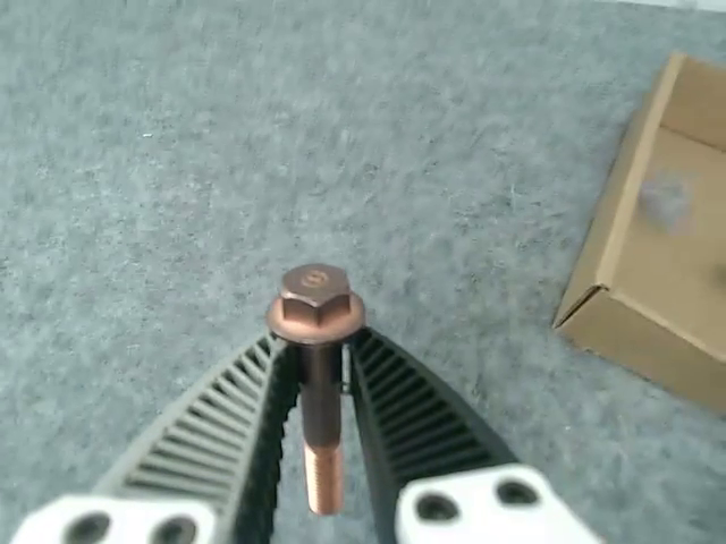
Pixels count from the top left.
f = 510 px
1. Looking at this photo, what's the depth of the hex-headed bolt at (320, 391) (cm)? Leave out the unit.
11.5
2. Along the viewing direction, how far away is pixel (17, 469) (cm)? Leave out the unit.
17.7
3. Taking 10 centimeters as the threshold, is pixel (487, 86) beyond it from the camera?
Yes
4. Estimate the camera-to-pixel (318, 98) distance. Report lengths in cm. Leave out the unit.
27.0
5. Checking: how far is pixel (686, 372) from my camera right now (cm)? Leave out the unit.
18.9
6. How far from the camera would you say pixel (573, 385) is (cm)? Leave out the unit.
20.3
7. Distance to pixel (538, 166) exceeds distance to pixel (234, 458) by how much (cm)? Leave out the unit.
17.3
